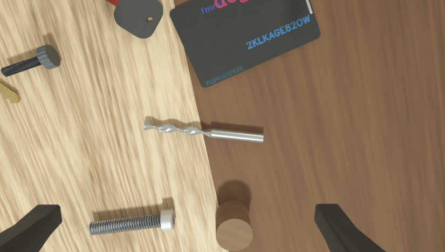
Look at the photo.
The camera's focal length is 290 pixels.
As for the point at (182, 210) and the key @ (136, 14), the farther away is the point at (182, 210).
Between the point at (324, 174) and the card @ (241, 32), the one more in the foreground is the card @ (241, 32).
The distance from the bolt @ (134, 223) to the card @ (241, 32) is 15.3cm.
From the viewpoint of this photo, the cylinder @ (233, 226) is 19.5cm away.
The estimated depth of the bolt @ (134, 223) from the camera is 20.7cm.
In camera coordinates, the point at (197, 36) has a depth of 18.8cm.
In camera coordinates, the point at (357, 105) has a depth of 20.4cm.
